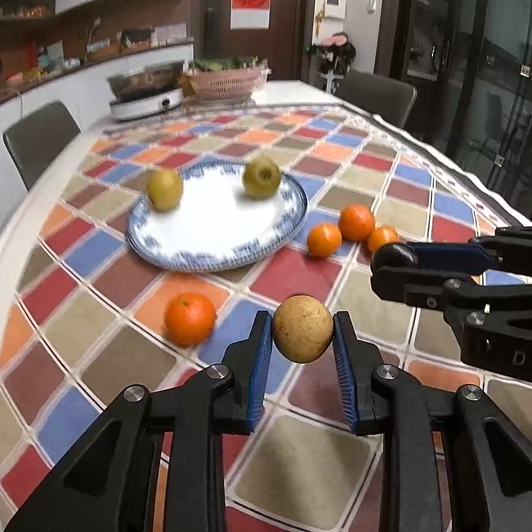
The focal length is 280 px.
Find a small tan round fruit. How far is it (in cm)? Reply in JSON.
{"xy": [301, 322], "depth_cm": 10.5}
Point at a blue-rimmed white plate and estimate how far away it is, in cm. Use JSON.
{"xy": [217, 229], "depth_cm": 29.6}
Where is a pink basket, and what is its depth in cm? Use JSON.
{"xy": [222, 84], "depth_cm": 67.3}
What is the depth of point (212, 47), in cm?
177.9
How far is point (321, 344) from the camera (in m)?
0.105
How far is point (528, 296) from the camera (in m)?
0.079
